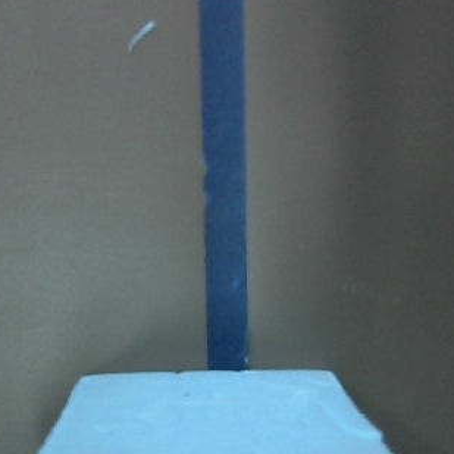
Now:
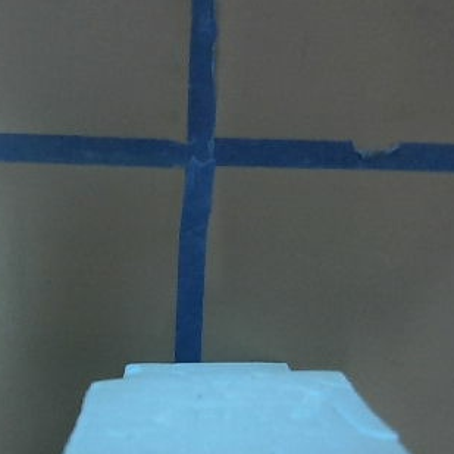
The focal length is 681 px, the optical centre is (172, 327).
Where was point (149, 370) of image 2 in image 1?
out of view
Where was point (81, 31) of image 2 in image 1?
out of view
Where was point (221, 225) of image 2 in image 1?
out of view
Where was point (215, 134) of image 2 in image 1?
out of view
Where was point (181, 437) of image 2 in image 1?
moved
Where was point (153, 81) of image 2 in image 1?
out of view
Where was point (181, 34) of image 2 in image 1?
out of view
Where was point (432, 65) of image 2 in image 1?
out of view
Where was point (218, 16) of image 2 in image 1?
out of view
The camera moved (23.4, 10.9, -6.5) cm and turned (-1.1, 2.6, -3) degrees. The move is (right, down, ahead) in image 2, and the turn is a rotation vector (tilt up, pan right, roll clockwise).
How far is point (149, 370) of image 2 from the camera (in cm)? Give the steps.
In image 1: out of view, so can't triangulate
Estimated depth ≈ 25.1 cm
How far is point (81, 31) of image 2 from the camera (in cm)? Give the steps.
In image 1: out of view, so can't triangulate
Estimated depth ≈ 23.3 cm
